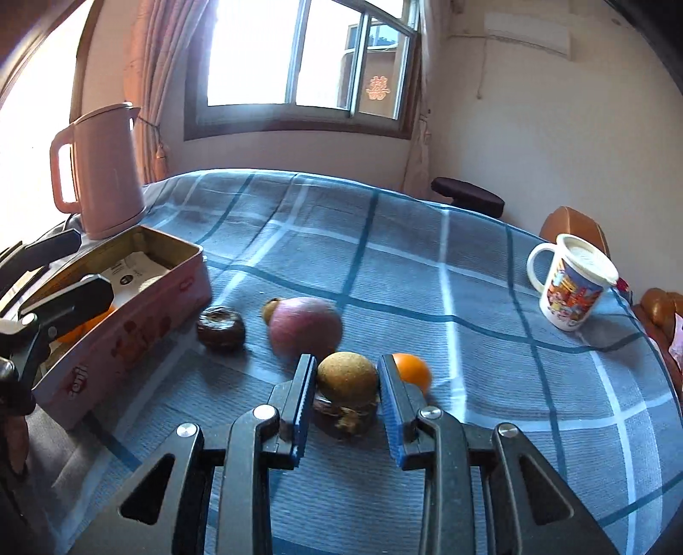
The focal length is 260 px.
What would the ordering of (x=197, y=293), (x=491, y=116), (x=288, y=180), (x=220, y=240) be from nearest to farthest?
(x=197, y=293), (x=220, y=240), (x=288, y=180), (x=491, y=116)

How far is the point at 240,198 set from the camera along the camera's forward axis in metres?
0.361

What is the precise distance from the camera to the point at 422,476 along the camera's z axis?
0.121m

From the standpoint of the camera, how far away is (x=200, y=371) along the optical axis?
0.161 meters

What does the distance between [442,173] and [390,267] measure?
7.752ft

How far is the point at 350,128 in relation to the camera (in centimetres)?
149.0

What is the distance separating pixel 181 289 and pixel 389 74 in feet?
7.573

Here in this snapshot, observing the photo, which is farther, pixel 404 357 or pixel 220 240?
pixel 220 240

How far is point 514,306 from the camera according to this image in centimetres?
27.1

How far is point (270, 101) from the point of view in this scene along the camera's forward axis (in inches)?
43.73

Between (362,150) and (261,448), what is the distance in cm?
194.1

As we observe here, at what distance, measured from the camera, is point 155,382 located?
0.143m

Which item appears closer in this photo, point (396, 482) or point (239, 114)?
point (396, 482)

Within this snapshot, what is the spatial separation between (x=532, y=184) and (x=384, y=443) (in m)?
2.405

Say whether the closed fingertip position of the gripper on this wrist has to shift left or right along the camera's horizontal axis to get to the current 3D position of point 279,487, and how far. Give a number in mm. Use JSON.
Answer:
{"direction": "left", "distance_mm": 36}

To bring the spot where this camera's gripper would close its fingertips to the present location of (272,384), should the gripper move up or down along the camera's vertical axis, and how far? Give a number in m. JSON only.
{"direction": "down", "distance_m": 0.024}

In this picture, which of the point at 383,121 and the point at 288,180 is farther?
the point at 383,121

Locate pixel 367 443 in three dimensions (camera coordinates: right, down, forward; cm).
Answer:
(1.4, 9.0, 13.8)

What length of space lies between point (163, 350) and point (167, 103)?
3.740 feet

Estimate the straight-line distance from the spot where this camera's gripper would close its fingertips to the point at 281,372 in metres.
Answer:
0.066

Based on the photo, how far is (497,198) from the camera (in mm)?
1673

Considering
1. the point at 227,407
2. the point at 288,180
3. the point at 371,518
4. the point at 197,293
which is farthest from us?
the point at 288,180

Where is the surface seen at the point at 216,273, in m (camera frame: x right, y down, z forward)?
(-0.136, -0.022, 0.255)

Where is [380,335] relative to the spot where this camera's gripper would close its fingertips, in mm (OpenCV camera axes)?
(28, -2, 85)

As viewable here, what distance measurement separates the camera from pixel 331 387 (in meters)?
0.107

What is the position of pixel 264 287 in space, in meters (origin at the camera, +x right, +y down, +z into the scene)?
(-0.076, -0.006, 0.242)

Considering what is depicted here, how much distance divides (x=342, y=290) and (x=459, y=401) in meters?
0.149
